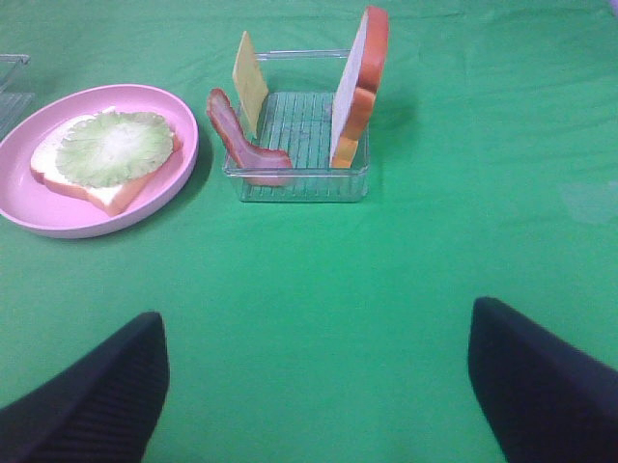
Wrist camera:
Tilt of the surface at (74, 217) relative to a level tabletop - 3°
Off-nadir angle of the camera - 37°
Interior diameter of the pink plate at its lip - 20 centimetres
